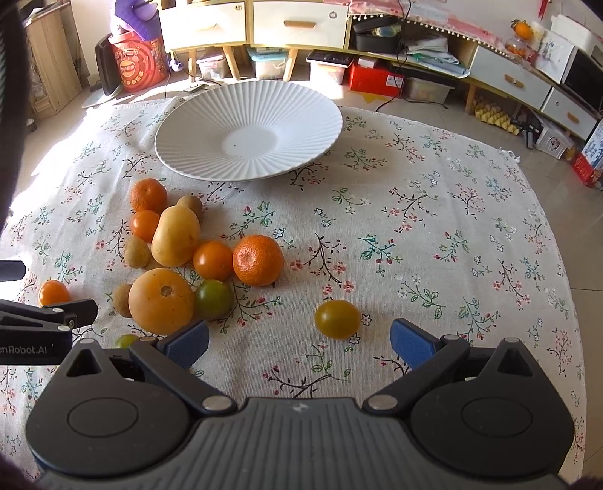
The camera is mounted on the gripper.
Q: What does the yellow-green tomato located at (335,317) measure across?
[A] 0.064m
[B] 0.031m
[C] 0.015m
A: B
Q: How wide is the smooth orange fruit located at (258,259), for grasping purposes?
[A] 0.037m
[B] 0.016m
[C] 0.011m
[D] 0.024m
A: A
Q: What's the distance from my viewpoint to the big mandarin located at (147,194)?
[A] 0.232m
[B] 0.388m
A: A
